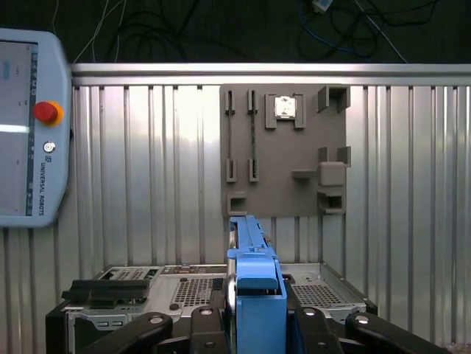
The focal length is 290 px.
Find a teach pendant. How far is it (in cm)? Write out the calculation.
Pixel: (29, 125)
Edges: (35, 31), (35, 227)
Size in pixels = 227 − 31 = 196 px
Real size ≈ 29.4 cm
Distance = focal length × real size / size in pixels = 290 × 29.4 / 196 = 43.5 cm
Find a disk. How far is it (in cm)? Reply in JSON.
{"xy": [254, 258], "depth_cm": 12.7}
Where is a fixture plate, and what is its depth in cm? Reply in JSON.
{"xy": [283, 147], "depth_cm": 47.7}
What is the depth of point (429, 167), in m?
0.496
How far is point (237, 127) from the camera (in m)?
0.473
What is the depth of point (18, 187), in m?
0.439
